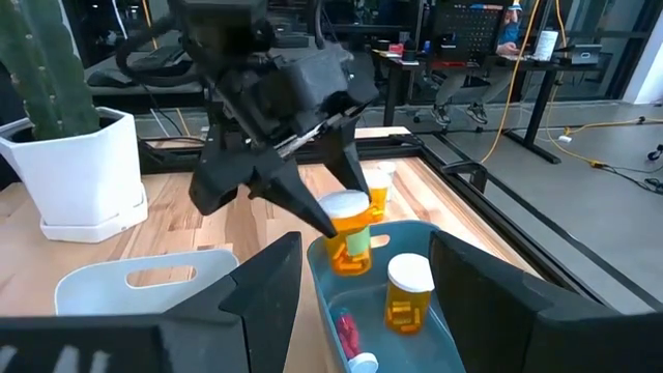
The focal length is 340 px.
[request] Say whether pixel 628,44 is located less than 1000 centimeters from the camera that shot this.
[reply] Yes
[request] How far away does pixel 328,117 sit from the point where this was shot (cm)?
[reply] 26.9
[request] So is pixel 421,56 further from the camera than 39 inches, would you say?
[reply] Yes
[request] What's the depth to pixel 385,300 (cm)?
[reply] 35.7
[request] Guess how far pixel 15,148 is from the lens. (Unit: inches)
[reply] 13.5
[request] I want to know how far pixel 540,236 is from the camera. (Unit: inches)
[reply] 77.4
